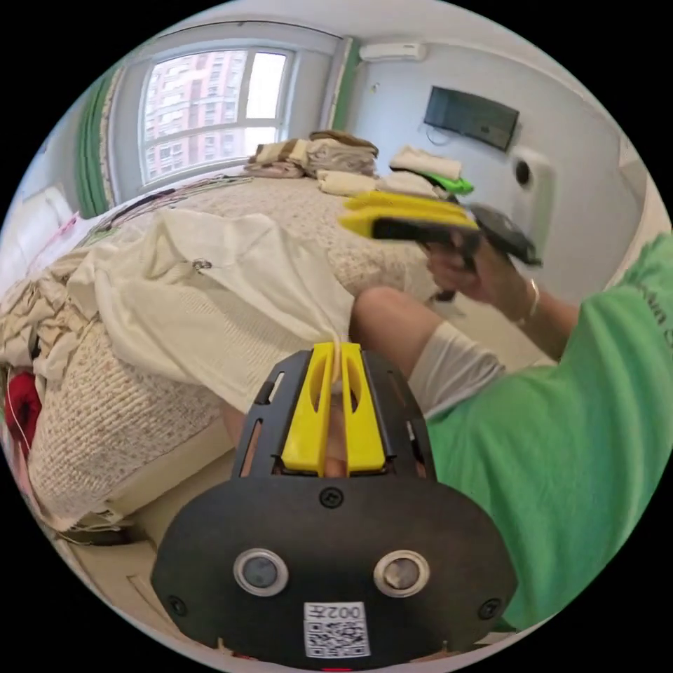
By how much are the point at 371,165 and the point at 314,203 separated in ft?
2.656

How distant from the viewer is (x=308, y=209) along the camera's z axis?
2.071 ft

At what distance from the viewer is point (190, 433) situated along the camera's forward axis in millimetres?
308

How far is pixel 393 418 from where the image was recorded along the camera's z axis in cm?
7.5

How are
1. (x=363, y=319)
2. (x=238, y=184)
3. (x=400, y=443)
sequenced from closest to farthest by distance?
(x=400, y=443)
(x=363, y=319)
(x=238, y=184)

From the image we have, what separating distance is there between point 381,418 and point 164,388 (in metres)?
0.343

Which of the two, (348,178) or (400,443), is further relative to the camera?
(348,178)

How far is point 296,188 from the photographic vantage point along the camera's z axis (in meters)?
0.839

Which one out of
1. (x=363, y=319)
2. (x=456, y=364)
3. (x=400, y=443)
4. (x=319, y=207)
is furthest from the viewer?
(x=319, y=207)

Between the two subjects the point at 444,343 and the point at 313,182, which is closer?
the point at 444,343

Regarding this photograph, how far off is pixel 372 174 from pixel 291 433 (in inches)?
62.77

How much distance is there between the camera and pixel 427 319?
1.254ft

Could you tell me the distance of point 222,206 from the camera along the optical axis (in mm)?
616

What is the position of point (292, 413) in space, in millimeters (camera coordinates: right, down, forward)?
(-20, 29, 78)

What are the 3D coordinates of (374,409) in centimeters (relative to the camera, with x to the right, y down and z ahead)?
(1.5, 2.8, 8.0)

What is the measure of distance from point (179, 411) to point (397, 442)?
0.379 metres

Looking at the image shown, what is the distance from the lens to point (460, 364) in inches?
13.19

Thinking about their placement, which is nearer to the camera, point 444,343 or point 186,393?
point 186,393

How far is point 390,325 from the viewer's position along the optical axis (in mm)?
395

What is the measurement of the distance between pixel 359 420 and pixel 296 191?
1.078m

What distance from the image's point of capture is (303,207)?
0.637 meters

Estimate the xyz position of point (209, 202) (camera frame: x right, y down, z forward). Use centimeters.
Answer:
(-60.1, -64.4, 65.3)

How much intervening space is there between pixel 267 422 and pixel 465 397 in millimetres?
363
